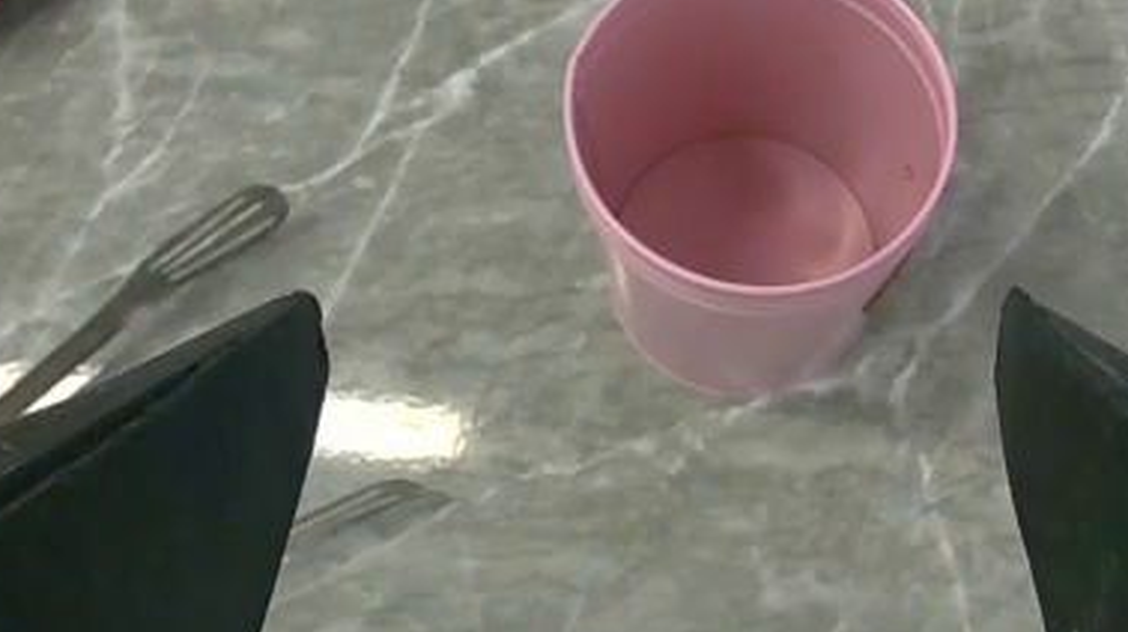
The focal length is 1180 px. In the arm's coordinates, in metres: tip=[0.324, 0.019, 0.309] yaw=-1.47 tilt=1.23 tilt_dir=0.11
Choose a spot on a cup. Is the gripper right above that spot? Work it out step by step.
Cup: pixel (762, 99)
Spot straight below the gripper: (707, 516)
Gap right in the image ≈ 0.022 m
Gap up in the image ≈ 0.146 m
Image right, in the arm's axes = (cos(yaw), sin(yaw)) = (cos(-1.47), sin(-1.47)) = (0.101, -0.995)
Image up, in the arm's axes = (-sin(yaw), cos(yaw)) = (0.995, 0.101)
Move = gap right × image right + gap up × image up = 0.022 × (0.101, -0.995) + 0.146 × (0.995, 0.101) = (0.147, -0.007) m
New position = tip + move = (0.324, 0.019) + (0.147, -0.007) = (0.471, 0.012) m
Length of the move = √(0.147² + (-0.007)²) = 0.147 m
Lined up (within 0.02 m)? 0.147 ≥ 0.02, so no
